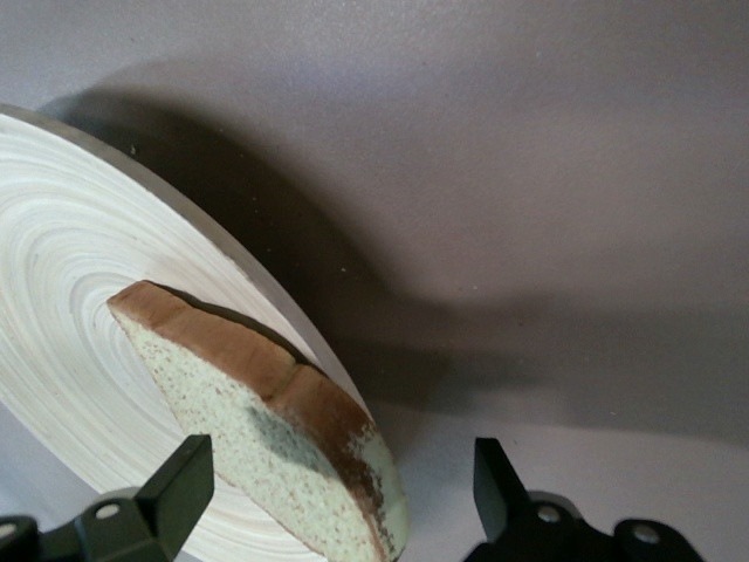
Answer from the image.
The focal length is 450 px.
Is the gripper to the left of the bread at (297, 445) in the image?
no
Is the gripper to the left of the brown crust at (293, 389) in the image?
no
